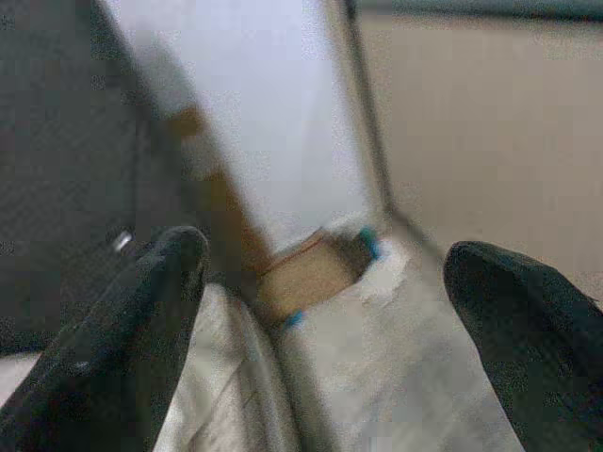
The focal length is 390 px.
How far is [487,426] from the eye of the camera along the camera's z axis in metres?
0.797

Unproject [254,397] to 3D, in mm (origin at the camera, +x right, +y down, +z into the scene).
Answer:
(-79, 264, 591)

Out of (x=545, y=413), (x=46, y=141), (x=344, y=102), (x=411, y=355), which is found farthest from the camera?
(x=344, y=102)

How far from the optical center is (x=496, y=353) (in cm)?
8.1

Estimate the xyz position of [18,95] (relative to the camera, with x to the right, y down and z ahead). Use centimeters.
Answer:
(-40.0, -18.4, 52.8)

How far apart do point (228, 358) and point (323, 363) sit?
0.470 m

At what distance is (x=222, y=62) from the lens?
975mm

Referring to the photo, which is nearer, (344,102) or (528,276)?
(528,276)

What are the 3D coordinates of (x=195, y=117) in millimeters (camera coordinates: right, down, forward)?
(-296, -295, 1019)

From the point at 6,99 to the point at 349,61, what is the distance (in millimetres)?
763

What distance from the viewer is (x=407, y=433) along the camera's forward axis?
0.828 meters

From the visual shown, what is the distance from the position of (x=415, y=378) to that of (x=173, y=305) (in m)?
0.946

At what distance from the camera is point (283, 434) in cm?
61.6

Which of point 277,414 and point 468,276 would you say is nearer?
point 468,276

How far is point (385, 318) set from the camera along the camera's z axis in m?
1.060

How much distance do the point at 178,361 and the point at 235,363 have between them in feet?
1.837

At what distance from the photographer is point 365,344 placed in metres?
1.019

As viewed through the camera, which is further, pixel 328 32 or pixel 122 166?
pixel 328 32

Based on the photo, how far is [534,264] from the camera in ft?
0.252

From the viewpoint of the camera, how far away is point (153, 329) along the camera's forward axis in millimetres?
67

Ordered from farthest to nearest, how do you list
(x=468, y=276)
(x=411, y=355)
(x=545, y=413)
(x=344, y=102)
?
(x=344, y=102) → (x=411, y=355) → (x=468, y=276) → (x=545, y=413)

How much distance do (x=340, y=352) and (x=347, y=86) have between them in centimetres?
73.6

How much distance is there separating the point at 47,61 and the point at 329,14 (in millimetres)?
691
